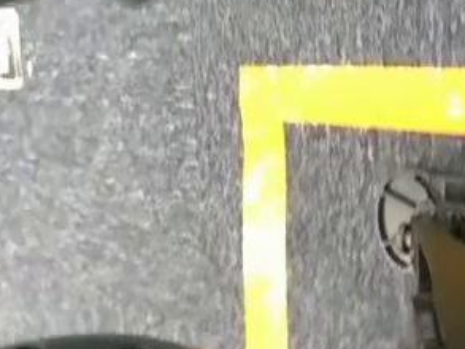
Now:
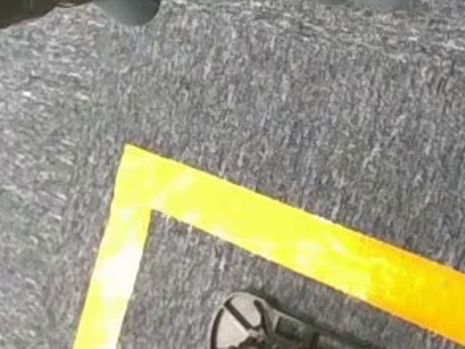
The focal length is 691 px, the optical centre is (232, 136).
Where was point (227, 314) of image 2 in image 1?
[390, 199]
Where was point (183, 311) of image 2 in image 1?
[343, 215]
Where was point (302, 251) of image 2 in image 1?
[451, 110]
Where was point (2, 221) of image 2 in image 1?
[143, 185]
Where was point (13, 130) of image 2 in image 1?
[129, 95]
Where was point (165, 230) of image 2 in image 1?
[303, 139]
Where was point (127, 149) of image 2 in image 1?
[243, 72]
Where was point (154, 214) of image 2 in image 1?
[287, 127]
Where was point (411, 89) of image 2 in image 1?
out of view
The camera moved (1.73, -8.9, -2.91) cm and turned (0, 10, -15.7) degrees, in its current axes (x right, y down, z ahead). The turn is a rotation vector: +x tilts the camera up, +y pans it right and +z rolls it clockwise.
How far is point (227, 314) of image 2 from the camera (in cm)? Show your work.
In image 1: (390, 199)
Lens distortion: small
With the camera's turn undone = (390, 199) rotated by (0, -10, 15.7) degrees = (246, 221)
Parallax in y = 221 − 314 = -93 px
Pixels from centre = 221 − 136 = 85 px
Depth = (focal length × move down − pixels from centre × move ahead) / parallax = (691 × (-8.9) − 85 × (-2.91)) / (-93) = (-6149.9 − (-247.35)) / (-93) = -5902.55 / (-93) = 63.5 cm
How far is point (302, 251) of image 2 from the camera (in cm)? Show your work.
In image 1: (451, 110)
Lens distortion: small
With the camera's turn undone = (451, 110) rotated by (0, -10, 15.7) degrees = (324, 153)
Parallax in y = 153 − 251 = -98 px
Pixels from centre = 153 − 136 = 17 px
Depth = (focal length × move down − pixels from centre × move ahead) / parallax = (691 × (-8.9) − 17 × (-2.91)) / (-98) = (-6149.9 − (-49.47)) / (-98) = -6100.43 / (-98) = 62.2 cm
